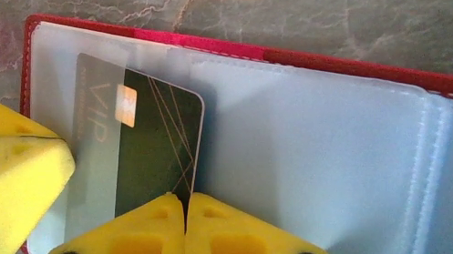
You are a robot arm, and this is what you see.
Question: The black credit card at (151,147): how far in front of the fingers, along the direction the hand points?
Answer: 11 mm

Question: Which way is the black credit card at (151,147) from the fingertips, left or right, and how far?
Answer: left by 10 mm

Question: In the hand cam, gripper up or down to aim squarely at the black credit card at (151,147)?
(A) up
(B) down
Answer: A

